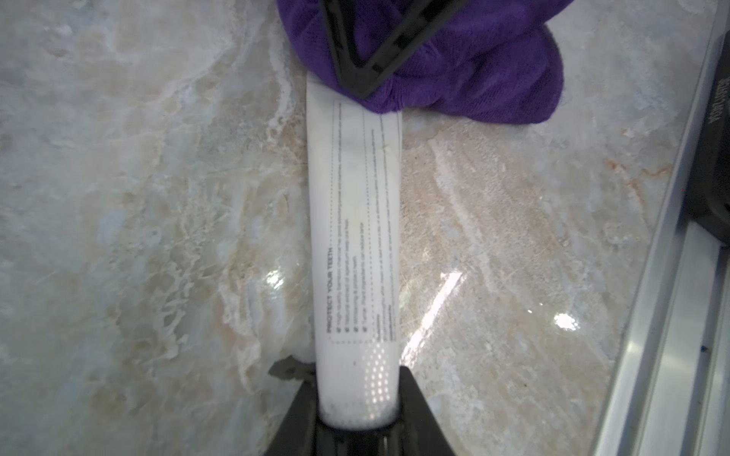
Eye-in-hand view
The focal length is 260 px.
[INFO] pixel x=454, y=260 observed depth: 12.1 cm
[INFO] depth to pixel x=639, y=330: 13.1 cm
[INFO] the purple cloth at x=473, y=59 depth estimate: 12.5 cm
